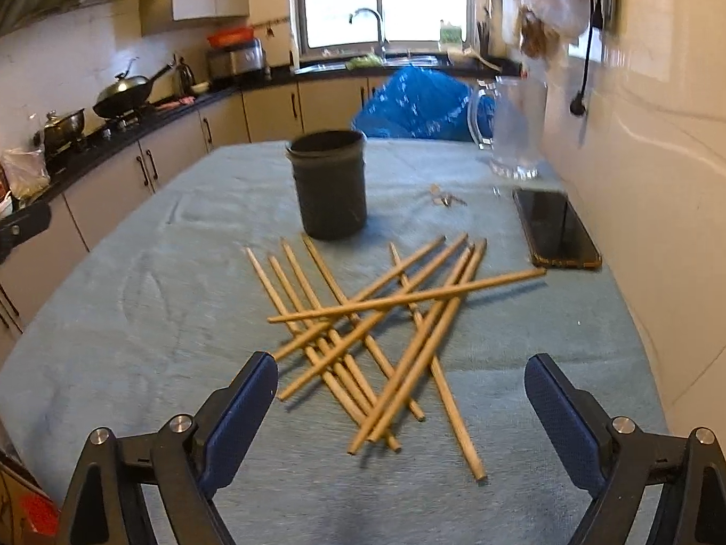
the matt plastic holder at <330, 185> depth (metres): 0.305
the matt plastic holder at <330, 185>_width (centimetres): 7.2
